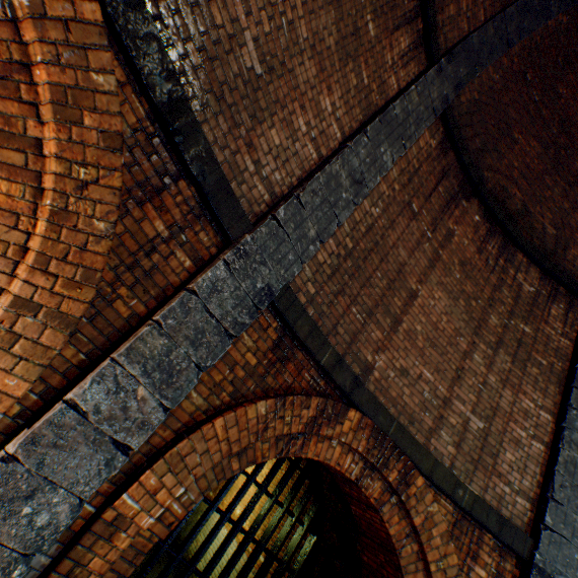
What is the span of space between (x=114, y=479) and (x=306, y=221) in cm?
292

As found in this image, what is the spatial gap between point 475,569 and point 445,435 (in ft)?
5.10

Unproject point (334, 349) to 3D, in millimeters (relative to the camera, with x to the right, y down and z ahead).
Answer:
(542, 735, 3888)

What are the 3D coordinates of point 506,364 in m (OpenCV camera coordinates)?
(3.66, 1.28, 5.43)

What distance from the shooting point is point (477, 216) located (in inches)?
249

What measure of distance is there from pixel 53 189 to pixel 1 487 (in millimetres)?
1836

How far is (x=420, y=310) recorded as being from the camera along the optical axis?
5.01 meters

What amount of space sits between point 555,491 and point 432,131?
5.84 meters

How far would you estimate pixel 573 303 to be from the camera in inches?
255

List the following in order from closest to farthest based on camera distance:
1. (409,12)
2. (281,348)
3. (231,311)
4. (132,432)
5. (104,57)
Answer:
(104,57)
(132,432)
(231,311)
(281,348)
(409,12)

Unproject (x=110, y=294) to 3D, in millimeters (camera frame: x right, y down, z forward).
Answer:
(-1349, 47, 2438)

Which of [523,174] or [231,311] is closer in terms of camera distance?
[231,311]

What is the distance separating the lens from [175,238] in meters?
2.76

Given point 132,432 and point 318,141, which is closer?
point 132,432

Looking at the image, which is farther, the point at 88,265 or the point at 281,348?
the point at 281,348

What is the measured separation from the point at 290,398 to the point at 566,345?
5.68 metres

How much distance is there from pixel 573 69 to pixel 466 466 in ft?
29.2

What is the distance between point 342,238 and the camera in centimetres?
424

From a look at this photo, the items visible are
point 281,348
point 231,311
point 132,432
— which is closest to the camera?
point 132,432

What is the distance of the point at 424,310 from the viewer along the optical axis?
199 inches

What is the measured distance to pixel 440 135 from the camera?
594 centimetres

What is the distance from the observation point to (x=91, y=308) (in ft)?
7.74

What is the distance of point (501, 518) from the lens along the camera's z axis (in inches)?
166
